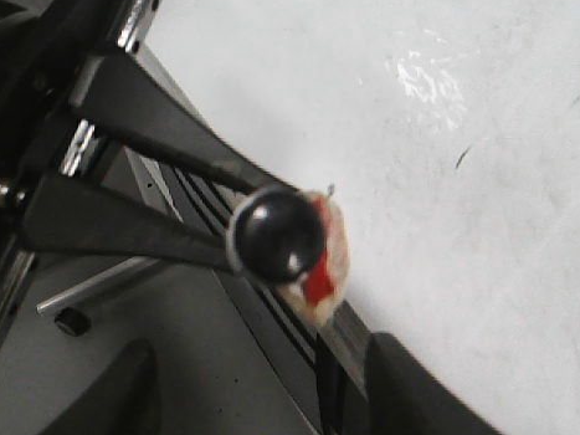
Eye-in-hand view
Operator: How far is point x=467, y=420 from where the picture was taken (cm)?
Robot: roughly 8.1 cm
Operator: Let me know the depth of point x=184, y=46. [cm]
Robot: roughly 38.5 cm
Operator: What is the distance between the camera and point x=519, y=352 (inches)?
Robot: roughly 8.9 in
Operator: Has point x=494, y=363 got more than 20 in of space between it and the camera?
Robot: nope
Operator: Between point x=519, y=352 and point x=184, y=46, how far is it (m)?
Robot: roughly 0.269 m
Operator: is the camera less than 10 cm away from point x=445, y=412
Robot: yep
